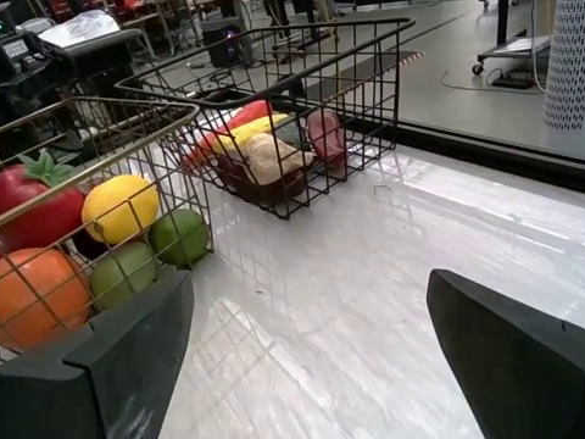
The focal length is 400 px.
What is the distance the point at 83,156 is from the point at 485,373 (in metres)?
0.712

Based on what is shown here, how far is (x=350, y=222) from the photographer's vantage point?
1.127 ft

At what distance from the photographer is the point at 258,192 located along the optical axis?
390 mm

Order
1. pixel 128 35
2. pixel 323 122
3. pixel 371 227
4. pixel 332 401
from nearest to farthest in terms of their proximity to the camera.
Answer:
pixel 332 401 < pixel 371 227 < pixel 323 122 < pixel 128 35

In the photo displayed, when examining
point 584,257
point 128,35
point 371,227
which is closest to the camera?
point 584,257

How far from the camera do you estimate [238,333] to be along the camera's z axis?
26.6 centimetres

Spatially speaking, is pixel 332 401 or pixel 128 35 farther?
pixel 128 35

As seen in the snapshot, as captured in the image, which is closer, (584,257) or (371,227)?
(584,257)

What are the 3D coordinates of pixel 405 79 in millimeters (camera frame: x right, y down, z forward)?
(920, -1143, 3273)

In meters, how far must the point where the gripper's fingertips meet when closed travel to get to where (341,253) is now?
0.207

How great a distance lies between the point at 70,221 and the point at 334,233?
21.2cm

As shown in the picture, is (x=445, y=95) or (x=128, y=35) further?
(x=445, y=95)

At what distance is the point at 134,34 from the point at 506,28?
3.117m

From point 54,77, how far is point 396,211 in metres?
0.684

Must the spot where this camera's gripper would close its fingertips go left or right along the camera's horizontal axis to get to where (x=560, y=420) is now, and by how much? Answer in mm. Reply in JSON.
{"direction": "right", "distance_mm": 37}

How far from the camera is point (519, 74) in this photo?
2.794 meters

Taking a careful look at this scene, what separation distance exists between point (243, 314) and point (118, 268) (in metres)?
0.103

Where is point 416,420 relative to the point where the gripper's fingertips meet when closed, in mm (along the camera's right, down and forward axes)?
(55, 80, 87)

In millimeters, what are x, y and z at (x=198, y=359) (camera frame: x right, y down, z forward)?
(-62, 92, 255)

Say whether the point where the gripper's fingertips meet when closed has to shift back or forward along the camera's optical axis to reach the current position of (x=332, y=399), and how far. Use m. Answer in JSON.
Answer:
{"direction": "forward", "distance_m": 0.104}

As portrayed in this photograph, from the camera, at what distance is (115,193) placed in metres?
0.300

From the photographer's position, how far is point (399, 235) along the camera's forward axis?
0.316 m

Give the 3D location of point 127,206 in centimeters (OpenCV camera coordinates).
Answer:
(-12.9, -1.0, 30.3)

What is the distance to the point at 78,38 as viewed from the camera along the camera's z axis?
3.223ft

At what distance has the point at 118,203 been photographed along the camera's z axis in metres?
0.297

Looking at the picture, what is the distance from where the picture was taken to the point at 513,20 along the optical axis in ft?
11.300

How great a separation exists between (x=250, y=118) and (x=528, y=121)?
219.6 cm
